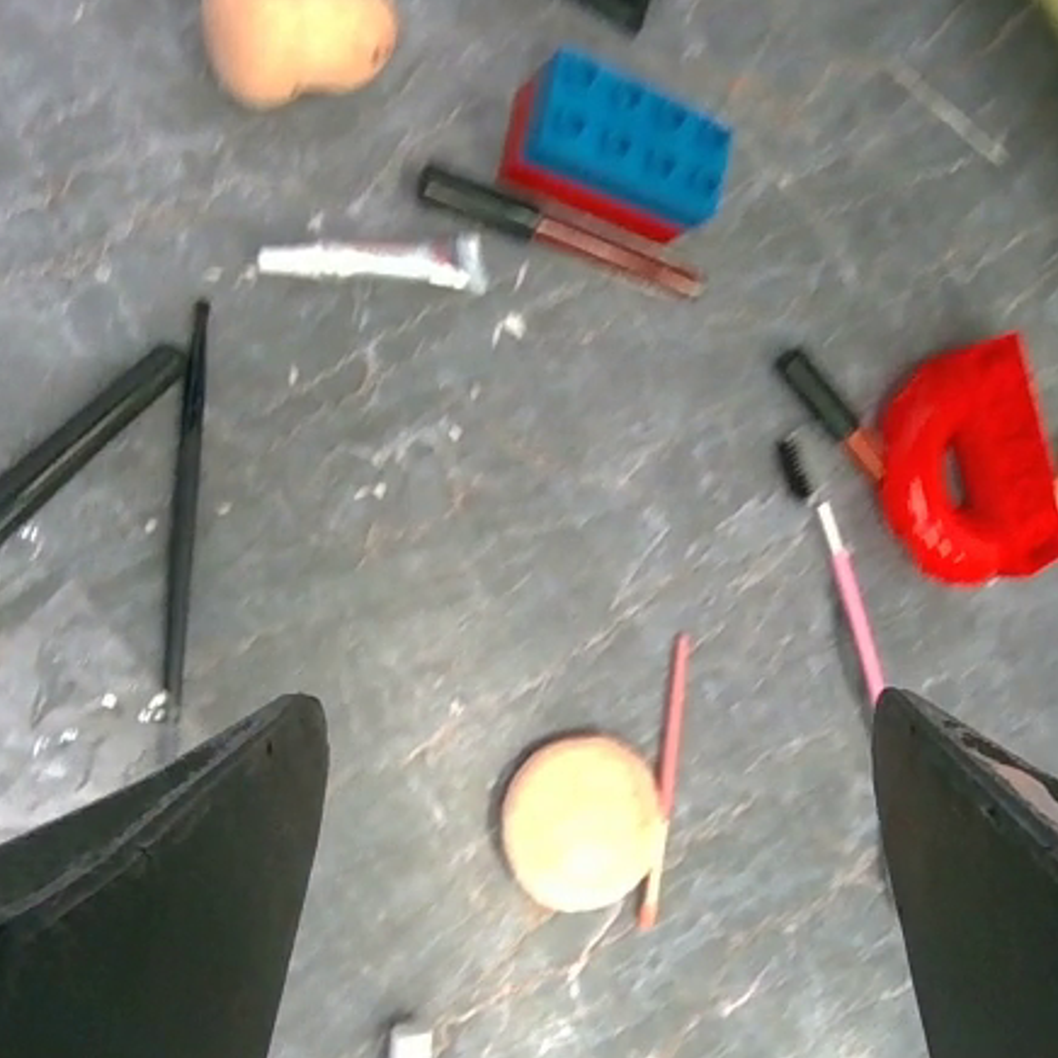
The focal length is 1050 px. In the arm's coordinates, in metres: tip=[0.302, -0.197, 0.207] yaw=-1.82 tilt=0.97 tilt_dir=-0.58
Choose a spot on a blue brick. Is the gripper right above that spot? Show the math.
Blue brick: pixel (617, 139)
Where the gripper would land: (331, 651)
Gap right in the image ≈ 0.079 m
Gap up in the image ≈ 0.158 m
Image right, in the arm's axes = (cos(yaw), sin(yaw)) = (cos(-1.82), sin(-1.82)) = (-0.247, -0.969)
Image up, in the arm's axes = (-sin(yaw), cos(yaw)) = (0.969, -0.247)
Move = gap right × image right + gap up × image up = 0.079 × (-0.247, -0.969) + 0.158 × (0.969, -0.247) = (0.134, -0.116) m
Target = tip + move = (0.302, -0.197) + (0.134, -0.116) = (0.436, -0.313) m
Distance to move = √(0.134² + (-0.116)²) = 0.177 m
Lined up (within 0.02 m)? 0.177 ≥ 0.02, so no
